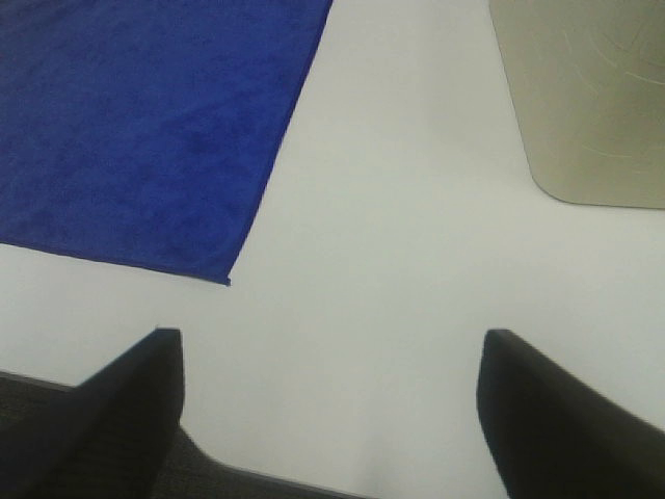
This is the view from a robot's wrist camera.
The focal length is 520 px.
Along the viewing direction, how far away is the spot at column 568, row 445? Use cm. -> 9 centimetres
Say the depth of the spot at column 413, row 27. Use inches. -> 22 inches
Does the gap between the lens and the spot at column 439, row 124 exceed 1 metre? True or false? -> false
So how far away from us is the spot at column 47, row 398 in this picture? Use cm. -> 31 centimetres
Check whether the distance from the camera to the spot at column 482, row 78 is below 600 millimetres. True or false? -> true
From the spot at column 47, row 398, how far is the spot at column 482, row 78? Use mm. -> 446 millimetres
